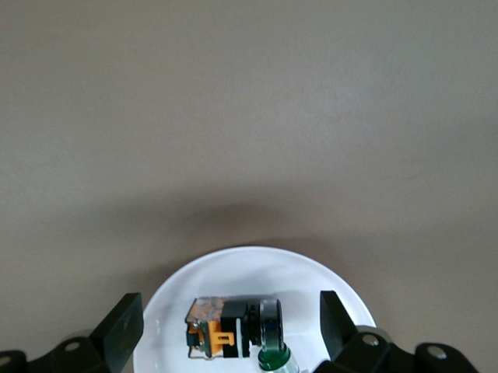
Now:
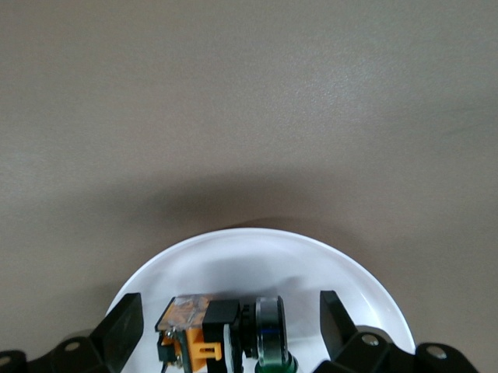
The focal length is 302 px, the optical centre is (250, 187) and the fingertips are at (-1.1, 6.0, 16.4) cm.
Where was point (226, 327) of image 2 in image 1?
[238, 320]
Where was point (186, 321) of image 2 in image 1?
[207, 316]
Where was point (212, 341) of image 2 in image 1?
[227, 331]
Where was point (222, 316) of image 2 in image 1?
[235, 313]
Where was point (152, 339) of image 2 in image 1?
[180, 329]
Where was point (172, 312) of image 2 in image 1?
[196, 309]
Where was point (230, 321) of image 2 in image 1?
[241, 316]
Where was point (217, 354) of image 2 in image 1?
[231, 341]
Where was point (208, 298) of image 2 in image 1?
[222, 300]
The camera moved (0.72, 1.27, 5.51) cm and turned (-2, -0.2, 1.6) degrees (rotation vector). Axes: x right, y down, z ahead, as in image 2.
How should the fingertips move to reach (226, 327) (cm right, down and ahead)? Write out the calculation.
Same point in image 1: (238, 320)
Lens distortion: small
Corrected for the turn = (238, 320) rotated by (2, 0.2, -1.6) degrees = (243, 308)
Disparity in y = 308 − 327 = -19 px
Pixels from centre = 308 − 187 = 121 px
Depth = (focal length × move down − pixels from centre × move ahead) ÷ disparity = (302 × 1.27 − 121 × 5.51) ÷ (-19) = (383.54 − 666.71) ÷ (-19) = -283.17 ÷ (-19) = 14.9 cm
Right of the camera = (x − centre x) × depth ÷ focal length = (226 − 250) × 14.9 ÷ 302 = -1.2 cm
Down from the camera = (y − centre y) × depth ÷ focal length = (327 − 187) × 14.9 ÷ 302 = 6.9 cm
Offset = (right, down, depth) − fingertips = (-1.2, 6.9, 14.9) − (-1.1, 6.0, 16.4) = (-0.1, 0.9, -1.5) cm
Would the fingertips close on that exact spot? yes
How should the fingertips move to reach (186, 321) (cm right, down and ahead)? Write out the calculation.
Same point in image 1: (207, 316)
Lens distortion: small
Corrected for the turn = (207, 316) rotated by (2, 0.2, -1.6) degrees = (212, 305)
Disparity in x = 212 − 186 = 26 px
Pixels from centre = 212 − 250 = -38 px
Depth = (focal length × move right − pixels from centre × move ahead) ÷ disparity = (302 × 0.72 − (-38) × 5.51) ÷ 26 = (217.44 − (-209.38)) ÷ 26 = 426.82 ÷ 26 = 16.4 cm
Right of the camera = (x − centre x) × depth ÷ focal length = (186 − 250) × 16.4 ÷ 302 = -3.5 cm
Down from the camera = (y − centre y) × depth ÷ focal length = (321 − 187) × 16.4 ÷ 302 = 7.3 cm
Offset = (right, down, depth) − fingertips = (-3.5, 7.3, 16.4) − (-1.1, 6.0, 16.4) = (-2.4, 1.3, 0.0) cm
Would the fingertips close on that exact spot? maybe
